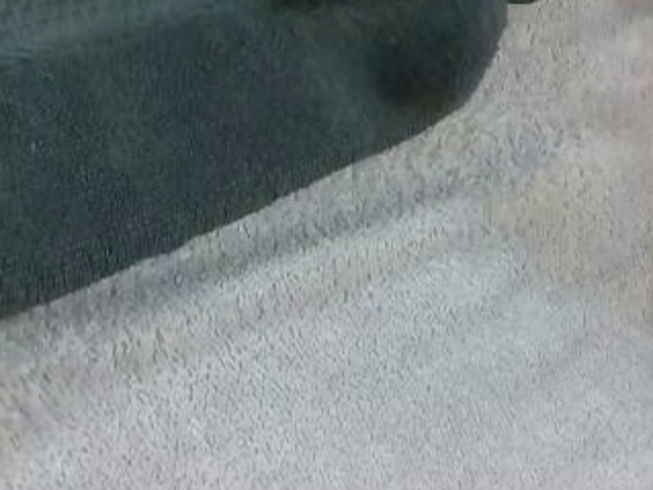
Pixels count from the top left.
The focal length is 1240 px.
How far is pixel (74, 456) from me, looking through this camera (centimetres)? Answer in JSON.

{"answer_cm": 33.6}

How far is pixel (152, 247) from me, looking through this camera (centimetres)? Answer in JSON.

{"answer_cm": 36.3}

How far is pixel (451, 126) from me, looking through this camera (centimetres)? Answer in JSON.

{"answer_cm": 43.9}

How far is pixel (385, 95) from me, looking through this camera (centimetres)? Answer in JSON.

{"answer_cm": 42.1}

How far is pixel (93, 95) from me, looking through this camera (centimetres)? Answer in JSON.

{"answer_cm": 36.3}

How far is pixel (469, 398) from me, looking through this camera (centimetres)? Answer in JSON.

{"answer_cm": 41.6}

